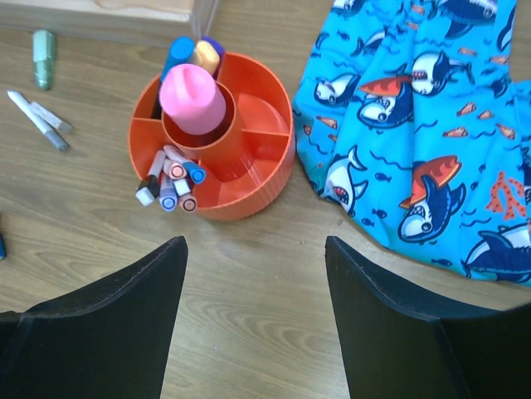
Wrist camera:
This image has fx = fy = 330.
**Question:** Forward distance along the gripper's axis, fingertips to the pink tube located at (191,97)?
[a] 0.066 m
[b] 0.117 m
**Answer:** b

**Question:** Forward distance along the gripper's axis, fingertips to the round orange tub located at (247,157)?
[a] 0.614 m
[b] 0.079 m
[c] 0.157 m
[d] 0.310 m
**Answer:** c

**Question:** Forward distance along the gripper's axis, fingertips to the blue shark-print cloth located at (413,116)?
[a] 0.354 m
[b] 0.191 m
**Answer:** b

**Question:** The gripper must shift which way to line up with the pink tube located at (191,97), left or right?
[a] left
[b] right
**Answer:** a

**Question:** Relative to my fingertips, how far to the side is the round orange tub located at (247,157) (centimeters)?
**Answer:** 1.2 cm left

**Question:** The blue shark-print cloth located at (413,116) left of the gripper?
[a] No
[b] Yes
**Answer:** a

